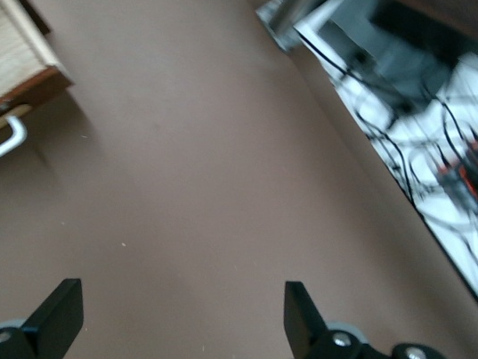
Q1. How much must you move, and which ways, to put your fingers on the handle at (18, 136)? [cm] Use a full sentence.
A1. The arm brings its fingertips to the handle at (18, 136) by translating the gripper 20.7 cm left, 6.5 cm up and 24.0 cm forward.

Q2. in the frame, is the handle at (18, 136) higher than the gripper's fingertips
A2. Yes.

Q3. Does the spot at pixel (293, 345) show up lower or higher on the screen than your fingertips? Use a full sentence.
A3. The spot at pixel (293, 345) is lower in the picture.

